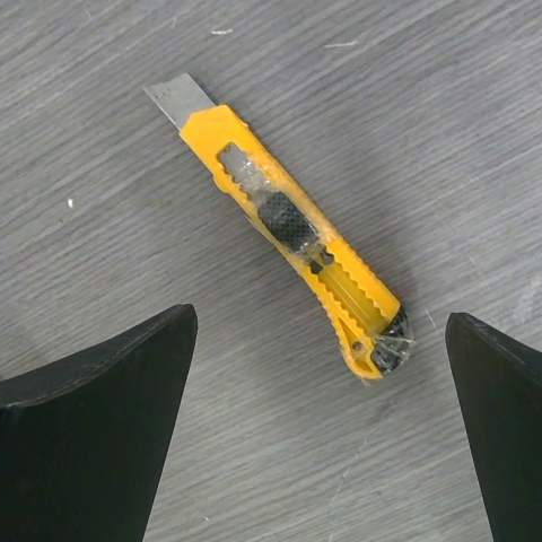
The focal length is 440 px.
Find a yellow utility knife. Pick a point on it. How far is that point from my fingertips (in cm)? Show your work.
Where the fingertips would meet: pixel (318, 324), depth ~ 14.9 cm
Yellow utility knife: pixel (366, 315), depth ~ 17.5 cm
Ahead = object depth - fingertip depth = 17.5 - 14.9 = 2.6 cm
Right of the fingertips ~ 1.8 cm
Down from the fingertips ~ 0.0 cm
Straight-line distance = sqrt(ahead**2 + right**2 + down**2) = sqrt(2.6**2 + 1.8**2 + 0.0**2) = 3.2 cm
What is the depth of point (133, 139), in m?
0.182
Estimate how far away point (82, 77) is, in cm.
18.0
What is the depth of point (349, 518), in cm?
20.1
